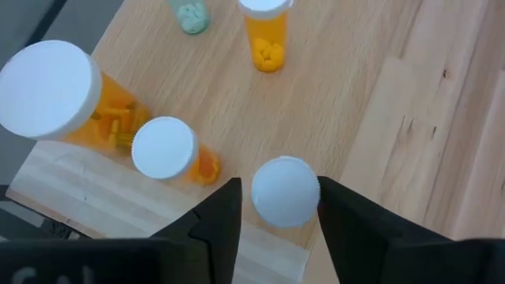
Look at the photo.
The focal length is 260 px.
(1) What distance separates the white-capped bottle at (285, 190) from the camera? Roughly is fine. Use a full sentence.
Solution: The distance from the camera to the white-capped bottle at (285, 190) is 9 centimetres.
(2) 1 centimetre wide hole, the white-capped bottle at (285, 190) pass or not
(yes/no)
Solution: No.
